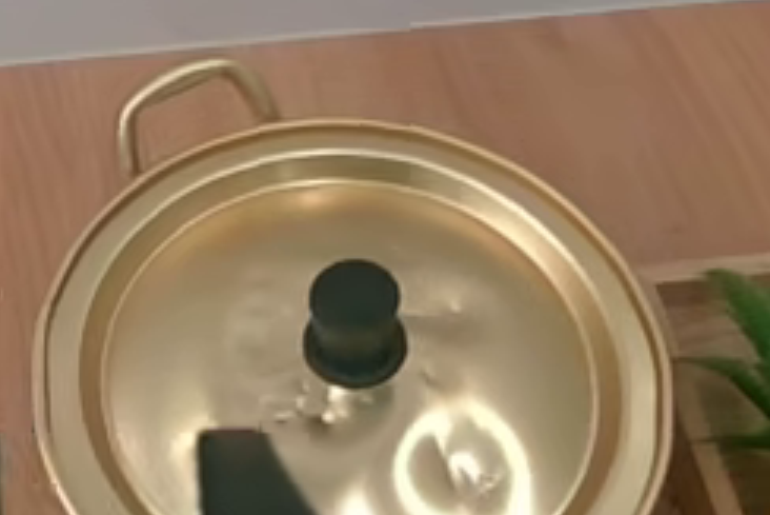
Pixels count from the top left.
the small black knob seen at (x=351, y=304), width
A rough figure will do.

2 centimetres.

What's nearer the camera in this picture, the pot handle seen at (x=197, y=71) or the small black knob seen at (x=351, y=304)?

The small black knob.

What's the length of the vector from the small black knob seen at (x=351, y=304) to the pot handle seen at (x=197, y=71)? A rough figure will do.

10 centimetres.

